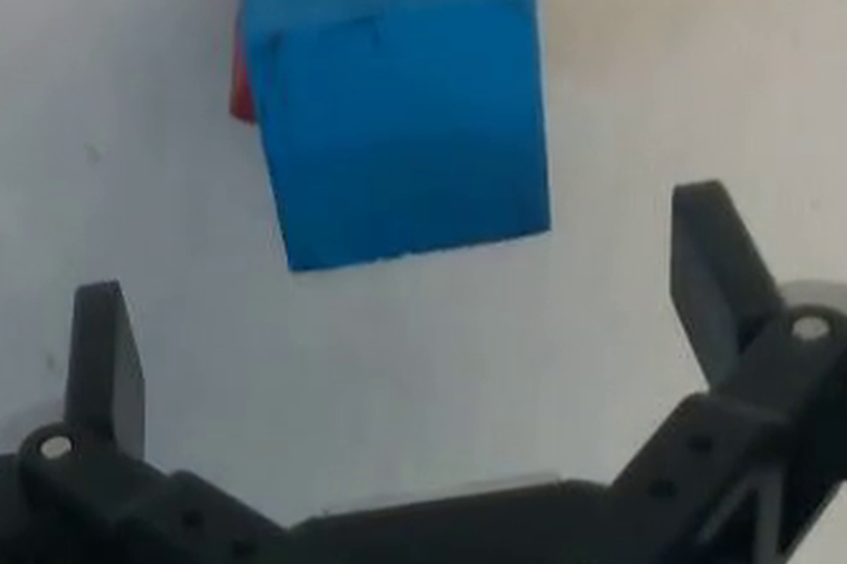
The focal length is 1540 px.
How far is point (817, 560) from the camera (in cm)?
46.8
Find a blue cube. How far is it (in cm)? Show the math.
Pixel: (390, 21)
Edges: (255, 96), (538, 49)
Size in pixels = √((538 − 255)² + (96 − 49)²) = 287 px
Actual size ≈ 4.7 cm
Distance from the camera = focal length × actual size / size in pixels = 1540 × 4.7 / 287 = 25.2 cm
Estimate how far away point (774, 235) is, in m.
0.394
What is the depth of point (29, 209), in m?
0.399
